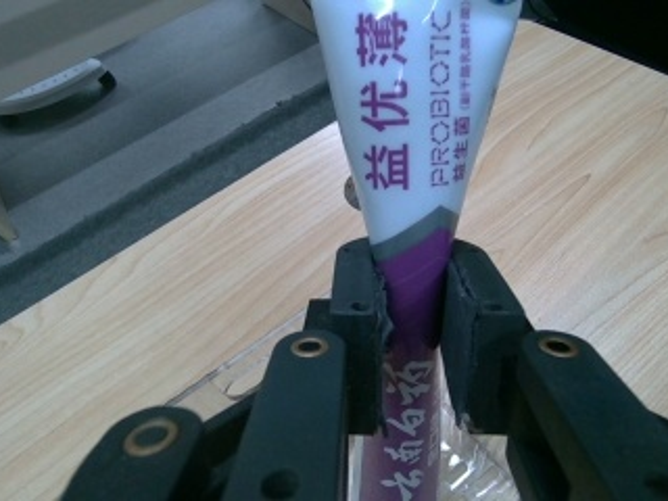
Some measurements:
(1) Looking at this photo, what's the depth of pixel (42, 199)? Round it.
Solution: 133 centimeters.
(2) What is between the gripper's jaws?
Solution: A white and purple tube is between the jaws.
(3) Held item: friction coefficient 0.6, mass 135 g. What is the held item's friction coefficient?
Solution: 0.6
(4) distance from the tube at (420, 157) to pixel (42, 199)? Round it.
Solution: 151 centimeters.
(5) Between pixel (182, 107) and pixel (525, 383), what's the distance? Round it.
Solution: 158 centimeters.
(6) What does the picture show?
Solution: A dark gripper holds a white and purple tube with Chinese lettering above a pale wooden surface and some clear plastic.
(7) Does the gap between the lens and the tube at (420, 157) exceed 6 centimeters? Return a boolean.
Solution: True
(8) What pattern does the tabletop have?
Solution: It has a light wood-grain pattern.
